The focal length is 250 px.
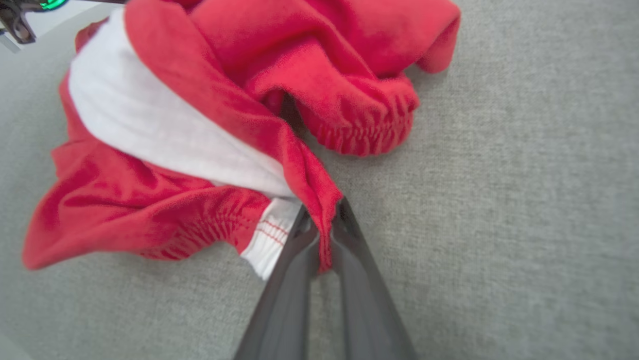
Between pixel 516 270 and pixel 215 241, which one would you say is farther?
pixel 215 241

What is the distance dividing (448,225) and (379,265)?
0.025 m

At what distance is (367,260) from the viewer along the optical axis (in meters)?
0.067

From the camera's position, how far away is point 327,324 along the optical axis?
0.260 ft

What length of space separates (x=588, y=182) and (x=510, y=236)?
0.098 feet

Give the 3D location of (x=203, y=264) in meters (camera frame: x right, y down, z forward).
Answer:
(-0.046, 0.033, 0.099)

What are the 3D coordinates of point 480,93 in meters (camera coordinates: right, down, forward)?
(0.061, -0.033, 0.096)

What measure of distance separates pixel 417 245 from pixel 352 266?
0.086ft

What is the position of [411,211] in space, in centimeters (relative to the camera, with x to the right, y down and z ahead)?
(3.0, 1.0, 8.4)

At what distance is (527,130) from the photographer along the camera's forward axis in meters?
0.086

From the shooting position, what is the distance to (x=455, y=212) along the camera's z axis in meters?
0.081

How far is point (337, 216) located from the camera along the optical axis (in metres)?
0.083

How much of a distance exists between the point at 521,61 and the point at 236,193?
12.2 cm

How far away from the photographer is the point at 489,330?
6.8 cm

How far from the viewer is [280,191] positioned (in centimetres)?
9.0

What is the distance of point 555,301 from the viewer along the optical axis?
6.6 centimetres

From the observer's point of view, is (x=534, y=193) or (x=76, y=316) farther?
(x=76, y=316)

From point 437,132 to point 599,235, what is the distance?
0.178ft

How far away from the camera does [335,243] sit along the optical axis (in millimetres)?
72
